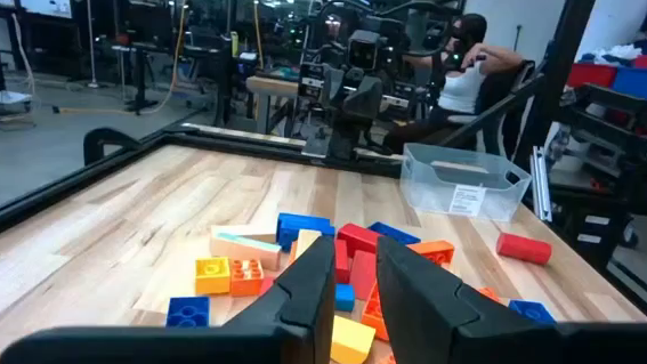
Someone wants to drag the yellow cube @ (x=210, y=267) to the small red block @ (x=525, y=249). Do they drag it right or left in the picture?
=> right
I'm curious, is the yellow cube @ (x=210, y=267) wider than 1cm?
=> yes
